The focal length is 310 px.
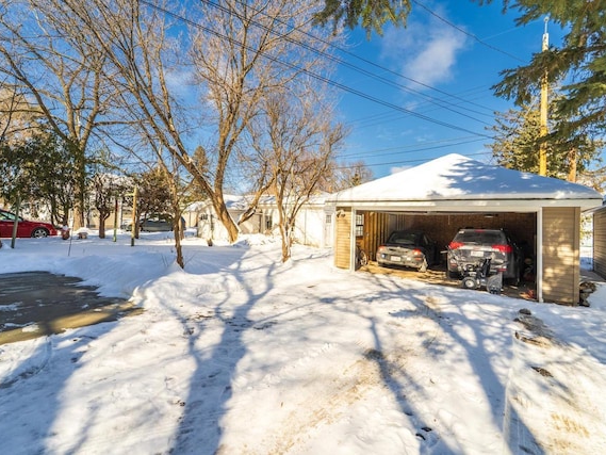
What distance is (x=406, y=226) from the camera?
15422 millimetres

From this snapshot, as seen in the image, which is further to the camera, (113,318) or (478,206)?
(478,206)

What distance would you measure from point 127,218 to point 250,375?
4122cm

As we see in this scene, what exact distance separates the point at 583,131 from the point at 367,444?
7.80 meters

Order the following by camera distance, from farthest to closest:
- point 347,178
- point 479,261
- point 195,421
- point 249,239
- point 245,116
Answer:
point 347,178, point 249,239, point 245,116, point 479,261, point 195,421

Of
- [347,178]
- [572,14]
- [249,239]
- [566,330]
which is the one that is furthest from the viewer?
[347,178]

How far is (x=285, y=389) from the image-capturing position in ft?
9.91

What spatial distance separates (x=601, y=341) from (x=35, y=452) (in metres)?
6.83

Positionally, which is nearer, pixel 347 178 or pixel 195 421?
pixel 195 421

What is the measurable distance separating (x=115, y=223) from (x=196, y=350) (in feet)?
52.9

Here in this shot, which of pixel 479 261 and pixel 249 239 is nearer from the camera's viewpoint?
pixel 479 261

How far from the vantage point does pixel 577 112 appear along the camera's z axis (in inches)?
245

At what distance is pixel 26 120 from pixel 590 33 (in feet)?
78.2

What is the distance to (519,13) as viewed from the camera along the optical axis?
224 inches

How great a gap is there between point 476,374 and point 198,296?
17.3ft

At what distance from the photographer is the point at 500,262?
8.05m

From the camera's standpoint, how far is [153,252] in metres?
11.8

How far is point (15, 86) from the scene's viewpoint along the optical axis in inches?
444

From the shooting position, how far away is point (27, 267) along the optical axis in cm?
947

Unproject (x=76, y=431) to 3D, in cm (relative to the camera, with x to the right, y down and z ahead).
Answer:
(-173, 155, 236)

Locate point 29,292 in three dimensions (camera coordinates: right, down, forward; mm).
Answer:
(-5837, 1385, 6602)

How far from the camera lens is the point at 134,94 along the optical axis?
9054mm

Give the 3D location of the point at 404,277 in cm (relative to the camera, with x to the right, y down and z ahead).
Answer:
(314, 155, 960)
